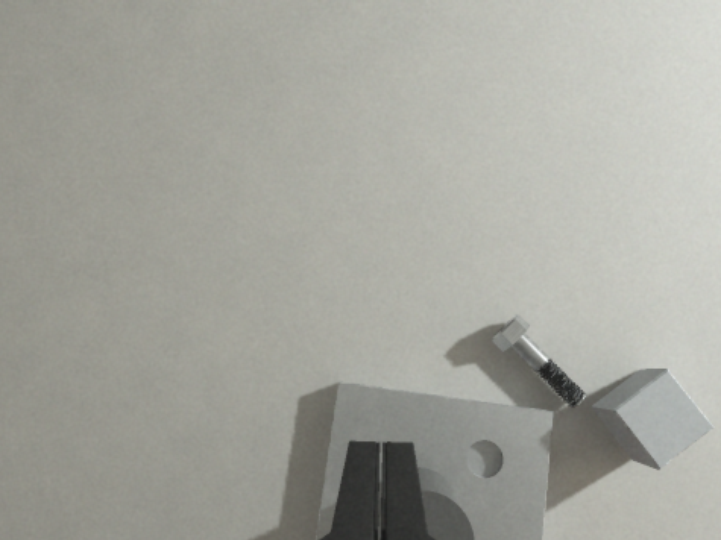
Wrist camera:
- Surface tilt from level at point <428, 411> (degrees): 0 deg
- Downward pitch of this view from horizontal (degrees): 79 deg
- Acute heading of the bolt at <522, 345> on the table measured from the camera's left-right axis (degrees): 47 deg
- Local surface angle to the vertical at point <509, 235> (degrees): 90 deg
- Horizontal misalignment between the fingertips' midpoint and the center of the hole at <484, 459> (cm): 4 centimetres
